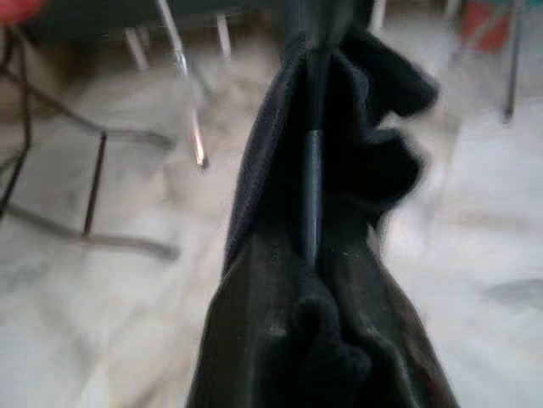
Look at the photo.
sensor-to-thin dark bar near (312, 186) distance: 3.1in
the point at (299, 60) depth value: 3.1in
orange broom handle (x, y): not in frame
